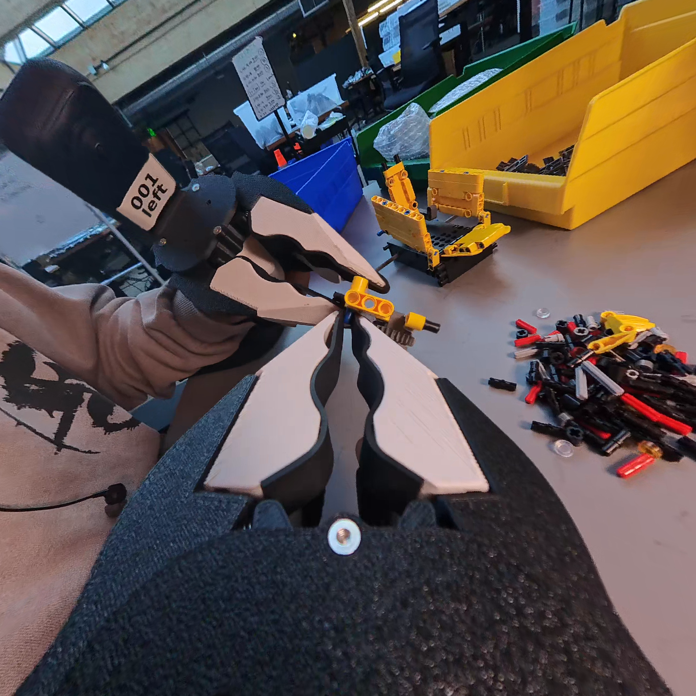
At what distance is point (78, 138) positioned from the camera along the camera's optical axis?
132 mm

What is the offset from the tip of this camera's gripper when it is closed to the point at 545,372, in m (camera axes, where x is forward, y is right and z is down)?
(0.028, 0.122, 0.030)

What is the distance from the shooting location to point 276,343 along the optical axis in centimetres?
34.4

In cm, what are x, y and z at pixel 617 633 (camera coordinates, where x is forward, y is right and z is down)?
(4.5, 4.1, 4.4)

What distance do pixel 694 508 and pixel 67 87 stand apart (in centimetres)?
31.2

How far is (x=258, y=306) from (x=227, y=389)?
0.610 ft

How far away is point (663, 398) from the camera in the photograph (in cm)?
14.6

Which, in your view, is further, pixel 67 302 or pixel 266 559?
pixel 67 302

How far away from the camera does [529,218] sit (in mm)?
301

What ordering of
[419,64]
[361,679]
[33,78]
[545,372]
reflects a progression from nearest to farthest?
[361,679] → [33,78] → [545,372] → [419,64]

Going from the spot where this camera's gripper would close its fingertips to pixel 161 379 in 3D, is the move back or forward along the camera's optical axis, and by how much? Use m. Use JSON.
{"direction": "forward", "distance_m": 0.174}

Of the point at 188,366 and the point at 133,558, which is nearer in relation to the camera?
the point at 133,558

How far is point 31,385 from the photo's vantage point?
0.722 ft

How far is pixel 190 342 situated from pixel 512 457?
0.31m

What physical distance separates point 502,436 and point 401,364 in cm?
3.8

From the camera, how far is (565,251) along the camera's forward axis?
25.3cm

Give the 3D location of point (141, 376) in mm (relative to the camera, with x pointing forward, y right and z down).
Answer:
(323, -229, 31)

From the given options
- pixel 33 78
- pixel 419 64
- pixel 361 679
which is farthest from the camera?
pixel 419 64

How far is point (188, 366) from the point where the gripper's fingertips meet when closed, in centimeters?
25.3

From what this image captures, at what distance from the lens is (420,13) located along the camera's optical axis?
2690mm

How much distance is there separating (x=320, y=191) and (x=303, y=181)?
0.779 ft

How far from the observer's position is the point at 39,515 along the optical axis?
173mm

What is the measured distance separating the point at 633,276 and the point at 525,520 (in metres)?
0.24

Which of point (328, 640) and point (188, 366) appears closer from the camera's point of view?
point (328, 640)

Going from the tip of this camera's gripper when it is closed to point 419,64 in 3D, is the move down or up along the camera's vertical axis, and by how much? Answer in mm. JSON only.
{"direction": "up", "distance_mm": 2728}

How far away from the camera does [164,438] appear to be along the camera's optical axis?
0.994 ft

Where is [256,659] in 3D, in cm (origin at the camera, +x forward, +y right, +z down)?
(3.9, -1.2, 4.2)
